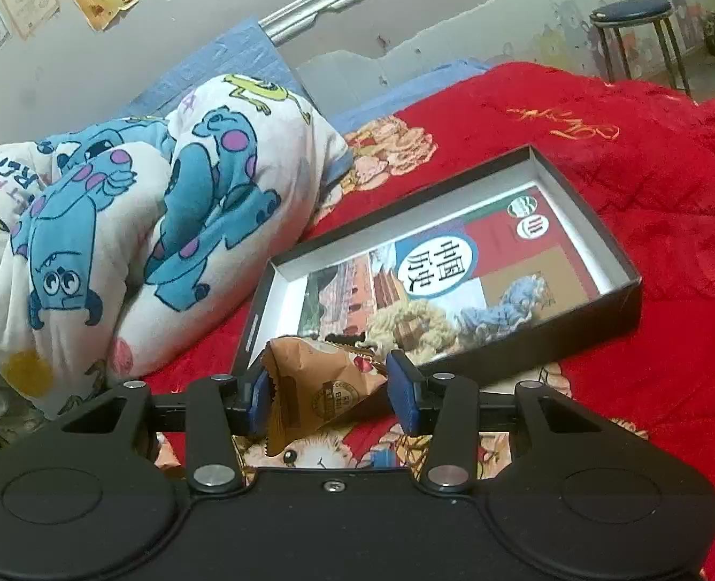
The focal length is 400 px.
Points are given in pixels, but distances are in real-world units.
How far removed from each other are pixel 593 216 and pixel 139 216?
49.2 cm

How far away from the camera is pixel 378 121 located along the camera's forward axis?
2.417ft

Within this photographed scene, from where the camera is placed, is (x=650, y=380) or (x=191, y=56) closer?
(x=650, y=380)

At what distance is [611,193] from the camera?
0.286 metres

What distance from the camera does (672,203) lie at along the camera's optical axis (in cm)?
23.7

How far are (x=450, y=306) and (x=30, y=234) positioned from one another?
52.2cm

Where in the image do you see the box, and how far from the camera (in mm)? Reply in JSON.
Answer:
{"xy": [598, 226], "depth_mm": 244}

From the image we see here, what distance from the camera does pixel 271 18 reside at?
3.096ft

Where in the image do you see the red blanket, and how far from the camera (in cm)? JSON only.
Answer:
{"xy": [656, 183], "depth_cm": 24.9}

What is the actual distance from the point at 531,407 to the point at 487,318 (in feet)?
0.483

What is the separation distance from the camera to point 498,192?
0.371 metres

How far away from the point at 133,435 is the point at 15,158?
73.9 centimetres

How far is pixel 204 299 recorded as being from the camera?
454 millimetres

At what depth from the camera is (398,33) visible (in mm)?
1025

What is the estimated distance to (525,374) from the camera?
0.234m

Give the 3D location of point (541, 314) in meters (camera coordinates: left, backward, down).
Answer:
(-0.127, -0.255, 0.018)

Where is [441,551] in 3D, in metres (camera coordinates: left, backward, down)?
(-0.011, -0.043, 0.034)

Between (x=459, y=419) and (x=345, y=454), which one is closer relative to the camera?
(x=459, y=419)

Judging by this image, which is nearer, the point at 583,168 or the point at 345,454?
the point at 345,454
